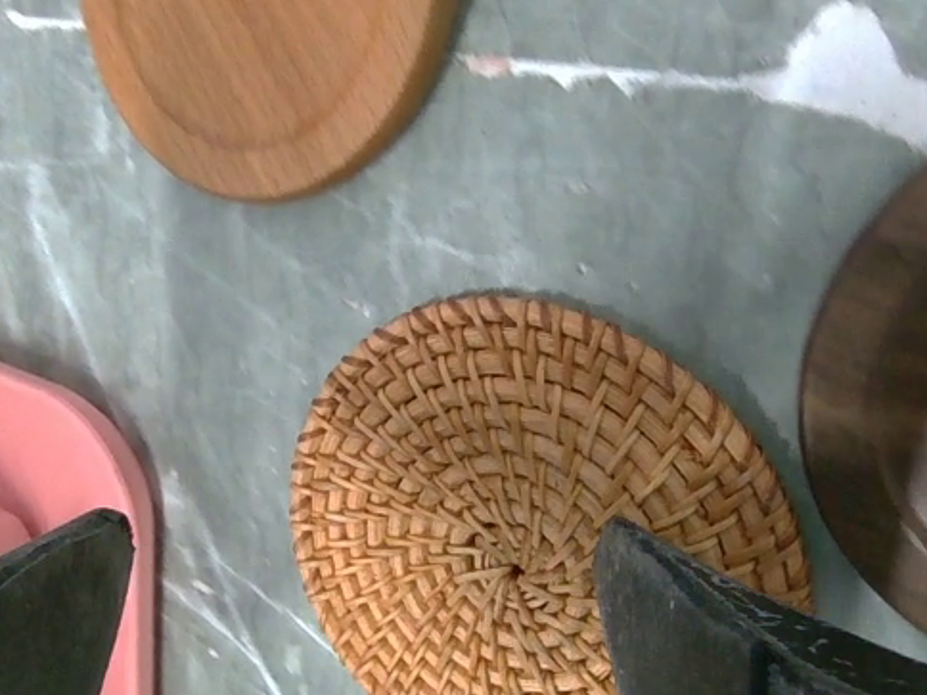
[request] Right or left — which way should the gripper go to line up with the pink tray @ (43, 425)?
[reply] Left
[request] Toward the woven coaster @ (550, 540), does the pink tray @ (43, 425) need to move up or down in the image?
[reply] Down
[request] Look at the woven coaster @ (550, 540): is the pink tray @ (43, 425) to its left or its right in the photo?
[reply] Left
